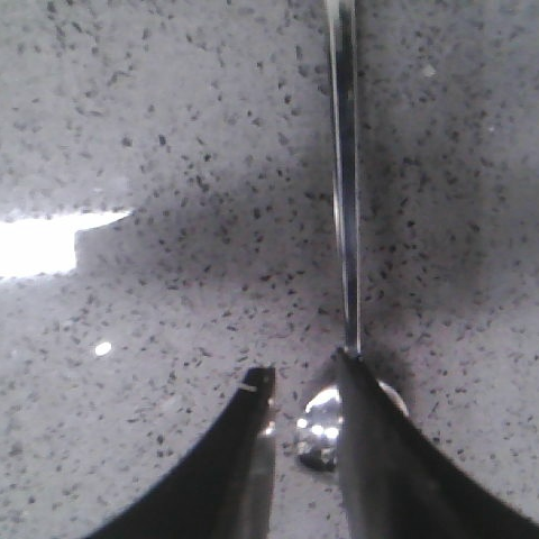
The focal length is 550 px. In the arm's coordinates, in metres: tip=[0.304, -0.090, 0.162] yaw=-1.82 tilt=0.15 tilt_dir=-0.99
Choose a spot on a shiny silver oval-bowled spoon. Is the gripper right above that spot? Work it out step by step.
Shiny silver oval-bowled spoon: pixel (344, 201)
Going straight down, the gripper lands at: (294, 321)
Offset right in the picture ≈ 0.015 m
Offset up in the picture ≈ 0.036 m
Picture right, in the arm's axes = (cos(yaw), sin(yaw)) = (cos(-1.82), sin(-1.82)) = (-0.247, -0.969)
Picture up, in the arm's axes = (-sin(yaw), cos(yaw)) = (0.969, -0.247)
Move = offset right × picture right + offset up × picture up = 0.015 × (-0.247, -0.969) + 0.036 × (0.969, -0.247) = (0.031, -0.023) m
Goal = tip + move = (0.304, -0.090) + (0.031, -0.023) = (0.335, -0.113) m
Length of the move = √(0.031² + (-0.023)²) = 0.039 m
Lined up (within 0.02 m)? 0.039 ≥ 0.02, so no
